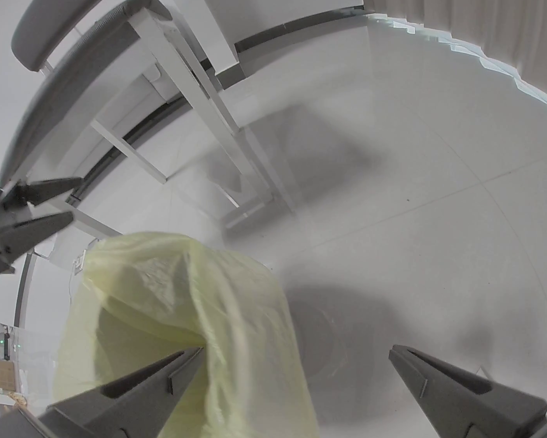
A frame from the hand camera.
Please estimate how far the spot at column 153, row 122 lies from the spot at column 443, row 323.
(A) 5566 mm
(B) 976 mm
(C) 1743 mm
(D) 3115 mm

(C) 1743 mm

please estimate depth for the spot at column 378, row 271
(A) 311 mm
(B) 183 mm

(A) 311 mm

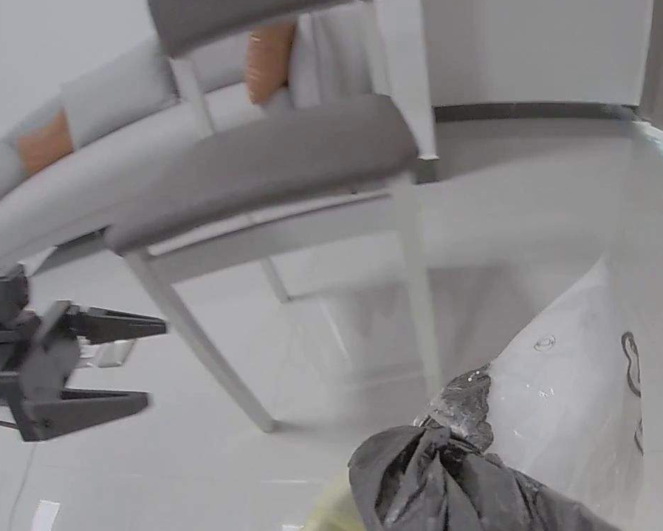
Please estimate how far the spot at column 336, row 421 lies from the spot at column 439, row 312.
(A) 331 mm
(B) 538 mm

(A) 331 mm

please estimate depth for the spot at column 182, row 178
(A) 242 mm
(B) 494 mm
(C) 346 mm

(B) 494 mm

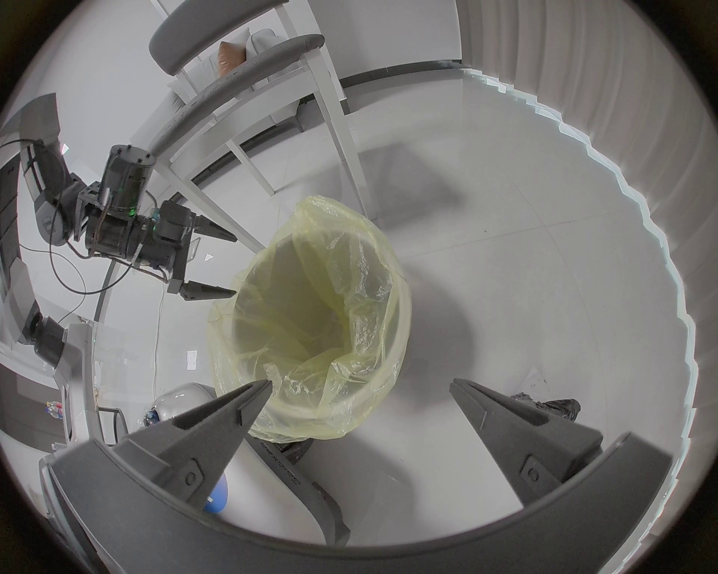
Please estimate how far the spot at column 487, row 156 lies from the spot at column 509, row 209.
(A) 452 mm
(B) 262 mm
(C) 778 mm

(B) 262 mm

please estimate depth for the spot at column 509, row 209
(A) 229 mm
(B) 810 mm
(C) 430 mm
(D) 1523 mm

(C) 430 mm

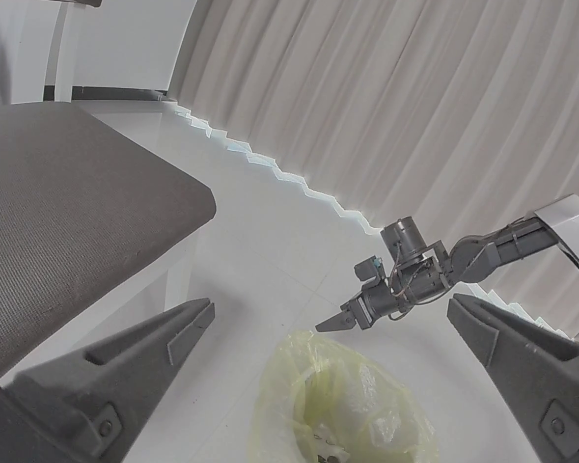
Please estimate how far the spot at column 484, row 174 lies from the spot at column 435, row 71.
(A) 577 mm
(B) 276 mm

(A) 577 mm

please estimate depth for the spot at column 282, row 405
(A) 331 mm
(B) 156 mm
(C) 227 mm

(A) 331 mm

